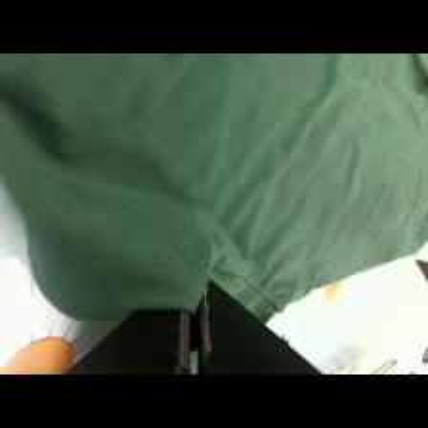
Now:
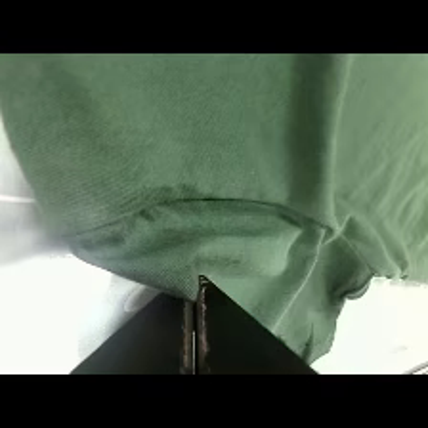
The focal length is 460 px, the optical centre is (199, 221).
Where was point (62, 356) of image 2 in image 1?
out of view
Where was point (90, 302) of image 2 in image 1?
out of view
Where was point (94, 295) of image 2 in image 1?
out of view
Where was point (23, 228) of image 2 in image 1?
out of view
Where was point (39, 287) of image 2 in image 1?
out of view
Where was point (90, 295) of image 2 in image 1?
out of view
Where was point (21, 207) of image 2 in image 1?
out of view
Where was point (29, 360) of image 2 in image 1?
out of view
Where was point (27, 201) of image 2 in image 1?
out of view
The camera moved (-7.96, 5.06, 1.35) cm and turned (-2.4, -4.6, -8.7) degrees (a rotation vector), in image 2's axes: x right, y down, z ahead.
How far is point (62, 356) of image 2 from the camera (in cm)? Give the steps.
Same point in image 1: out of view, so can't triangulate
Estimated depth ≈ 17.5 cm
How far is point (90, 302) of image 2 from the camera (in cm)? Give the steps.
Same point in image 1: out of view, so can't triangulate
Estimated depth ≈ 17.1 cm
